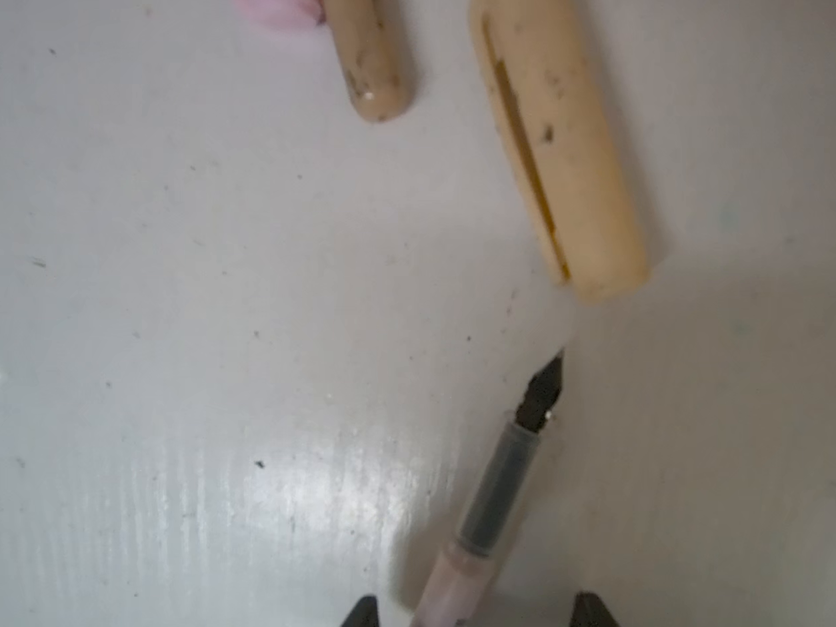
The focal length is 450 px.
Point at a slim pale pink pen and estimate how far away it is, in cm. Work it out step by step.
Pixel: (464, 565)
Edge pixels: (440, 551), (492, 575)
Apparent span = sqrt((492 - 440)^2 + (575 - 551)^2) = 57 px
Physical span ≈ 1.2 cm
Distance from the camera = focal length * physical span / apparent span = 450 * 1.2 / 57 = 9.5 cm
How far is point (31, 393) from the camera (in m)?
0.104
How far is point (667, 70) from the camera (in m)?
0.079
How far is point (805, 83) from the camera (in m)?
0.077
